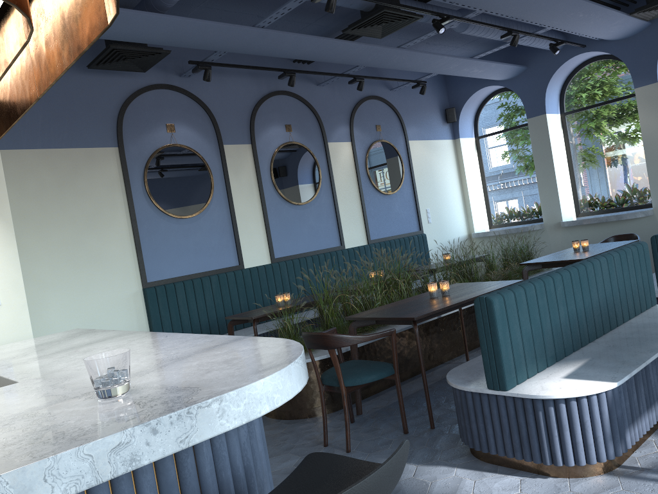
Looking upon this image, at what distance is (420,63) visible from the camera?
7421 mm

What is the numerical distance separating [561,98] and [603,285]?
6.20 metres

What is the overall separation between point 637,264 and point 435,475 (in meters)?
2.30

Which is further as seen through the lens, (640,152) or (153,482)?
(640,152)

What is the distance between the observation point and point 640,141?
329 inches

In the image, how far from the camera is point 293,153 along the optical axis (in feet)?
25.1

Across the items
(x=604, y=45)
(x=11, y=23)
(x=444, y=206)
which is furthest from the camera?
(x=444, y=206)

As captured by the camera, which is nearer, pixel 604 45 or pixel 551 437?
pixel 551 437

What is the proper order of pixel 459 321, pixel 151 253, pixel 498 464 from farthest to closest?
pixel 151 253 > pixel 459 321 > pixel 498 464

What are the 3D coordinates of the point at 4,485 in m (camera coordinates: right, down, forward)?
(-0.54, 0.40, 0.95)

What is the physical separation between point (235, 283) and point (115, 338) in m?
4.22

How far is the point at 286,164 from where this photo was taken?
7.55 metres

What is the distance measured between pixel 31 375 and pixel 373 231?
6.84 meters

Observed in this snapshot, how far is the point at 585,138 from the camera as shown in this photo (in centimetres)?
894

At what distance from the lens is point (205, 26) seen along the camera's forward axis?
16.9 feet

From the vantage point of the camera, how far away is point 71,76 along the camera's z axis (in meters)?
5.82

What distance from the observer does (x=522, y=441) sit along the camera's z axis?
2939mm

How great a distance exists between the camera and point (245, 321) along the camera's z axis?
18.5 ft

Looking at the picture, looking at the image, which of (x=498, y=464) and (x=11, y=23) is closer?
(x=11, y=23)

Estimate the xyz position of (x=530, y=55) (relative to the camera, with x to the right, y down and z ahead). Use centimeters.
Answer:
(314, -298, 889)

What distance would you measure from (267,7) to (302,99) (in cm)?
181

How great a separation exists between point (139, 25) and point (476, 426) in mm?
4106

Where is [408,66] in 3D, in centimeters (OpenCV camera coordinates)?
(103, -235, 743)
